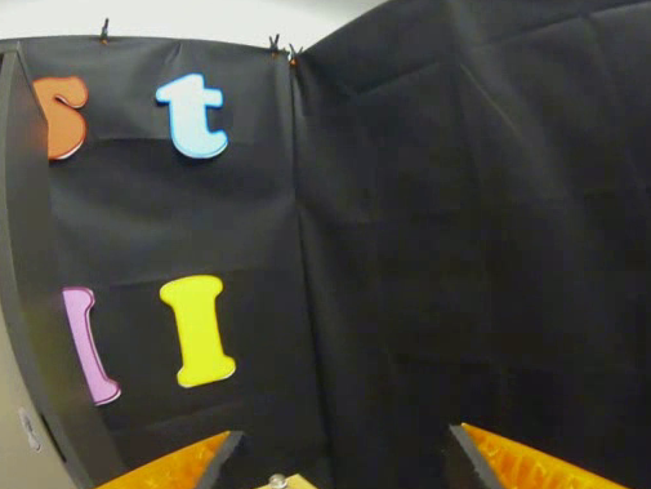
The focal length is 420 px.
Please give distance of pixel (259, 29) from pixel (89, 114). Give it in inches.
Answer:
About 28.4 inches
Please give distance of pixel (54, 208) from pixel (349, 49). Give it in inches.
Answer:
About 36.4 inches
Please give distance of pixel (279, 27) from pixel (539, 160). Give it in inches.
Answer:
About 45.2 inches
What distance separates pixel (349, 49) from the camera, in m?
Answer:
About 1.078 meters
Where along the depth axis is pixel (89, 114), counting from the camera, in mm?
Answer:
About 960 millimeters
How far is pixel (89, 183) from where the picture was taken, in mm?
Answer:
About 955 millimeters
